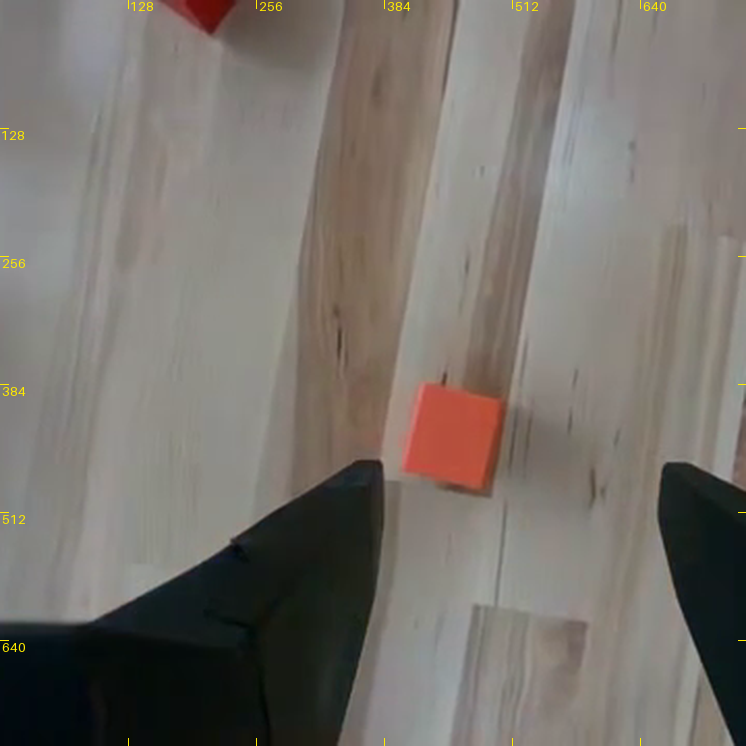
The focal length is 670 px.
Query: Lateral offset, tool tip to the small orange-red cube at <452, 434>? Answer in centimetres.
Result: Left 1.7 cm.
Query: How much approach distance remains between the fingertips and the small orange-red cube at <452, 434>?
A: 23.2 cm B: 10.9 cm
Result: B
